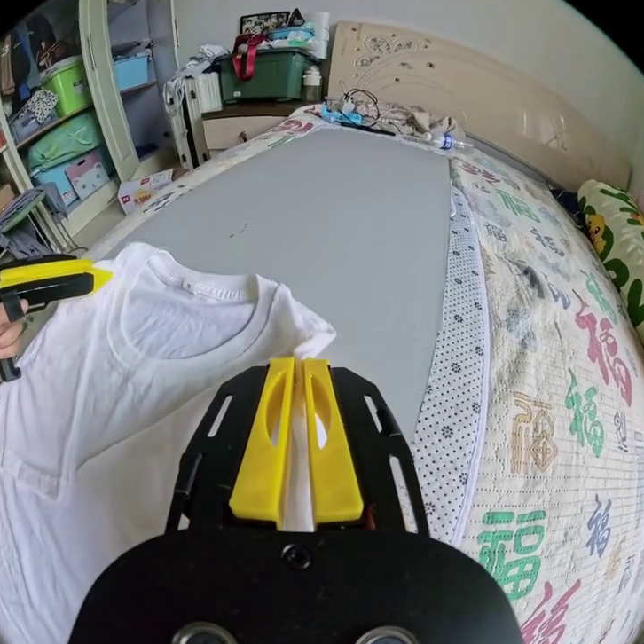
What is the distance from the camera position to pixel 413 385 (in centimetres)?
25.2

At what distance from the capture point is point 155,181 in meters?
1.50

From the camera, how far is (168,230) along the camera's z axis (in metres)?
0.40

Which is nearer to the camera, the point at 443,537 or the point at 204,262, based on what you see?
the point at 443,537

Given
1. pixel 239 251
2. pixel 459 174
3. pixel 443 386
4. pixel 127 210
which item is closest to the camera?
pixel 443 386

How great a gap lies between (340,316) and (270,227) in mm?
215

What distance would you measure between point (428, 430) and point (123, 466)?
309mm

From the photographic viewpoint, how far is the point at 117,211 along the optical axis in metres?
1.60

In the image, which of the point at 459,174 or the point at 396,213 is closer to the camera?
the point at 396,213

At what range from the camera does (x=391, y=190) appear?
0.56m

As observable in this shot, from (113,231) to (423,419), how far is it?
2.196ft

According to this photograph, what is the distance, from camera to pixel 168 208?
18.02 inches

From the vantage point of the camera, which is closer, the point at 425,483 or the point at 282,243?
the point at 425,483

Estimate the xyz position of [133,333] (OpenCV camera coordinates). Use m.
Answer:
(-0.228, 0.005, 0.250)

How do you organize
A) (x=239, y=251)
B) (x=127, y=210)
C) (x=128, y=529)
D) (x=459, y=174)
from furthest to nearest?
1. (x=127, y=210)
2. (x=459, y=174)
3. (x=239, y=251)
4. (x=128, y=529)

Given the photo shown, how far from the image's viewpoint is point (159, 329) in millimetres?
256

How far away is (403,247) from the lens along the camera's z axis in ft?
1.33

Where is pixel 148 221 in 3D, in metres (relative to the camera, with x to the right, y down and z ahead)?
(-0.352, -0.227, 0.429)

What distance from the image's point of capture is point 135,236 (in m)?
0.39

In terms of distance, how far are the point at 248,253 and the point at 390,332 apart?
232 mm

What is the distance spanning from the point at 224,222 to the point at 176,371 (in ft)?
0.98

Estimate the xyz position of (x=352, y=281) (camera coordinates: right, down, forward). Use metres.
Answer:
(0.042, -0.055, 0.338)

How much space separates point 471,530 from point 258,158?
35.93 inches
